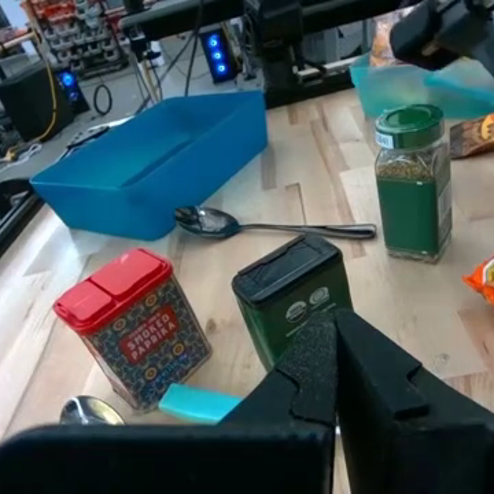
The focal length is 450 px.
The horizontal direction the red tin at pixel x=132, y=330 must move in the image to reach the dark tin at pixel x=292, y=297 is right.
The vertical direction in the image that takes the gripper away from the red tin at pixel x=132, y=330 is up.
